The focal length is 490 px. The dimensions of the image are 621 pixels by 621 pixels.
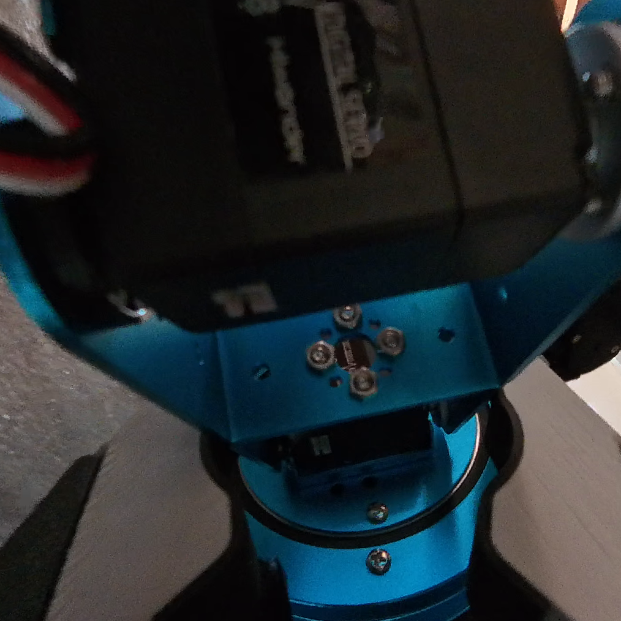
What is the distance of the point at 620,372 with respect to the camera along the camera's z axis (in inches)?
94.82

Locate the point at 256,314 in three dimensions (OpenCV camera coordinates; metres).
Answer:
(-0.006, 0.001, 0.058)

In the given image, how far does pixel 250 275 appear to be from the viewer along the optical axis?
0.05 metres

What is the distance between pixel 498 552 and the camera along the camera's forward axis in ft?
0.21

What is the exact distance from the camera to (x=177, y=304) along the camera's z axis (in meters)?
0.05

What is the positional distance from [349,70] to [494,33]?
0.049 ft

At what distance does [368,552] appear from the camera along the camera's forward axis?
0.360ft

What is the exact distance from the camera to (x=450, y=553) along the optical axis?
0.11m

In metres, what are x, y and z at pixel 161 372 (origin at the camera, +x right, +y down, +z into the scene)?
(-0.020, 0.009, 0.071)

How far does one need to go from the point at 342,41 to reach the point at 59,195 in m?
0.03

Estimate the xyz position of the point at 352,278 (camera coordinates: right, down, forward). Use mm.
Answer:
(5, -3, 54)

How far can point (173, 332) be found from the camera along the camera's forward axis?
76mm

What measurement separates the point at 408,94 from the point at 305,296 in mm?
22

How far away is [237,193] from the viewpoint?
0.05 meters

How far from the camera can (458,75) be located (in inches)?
1.97
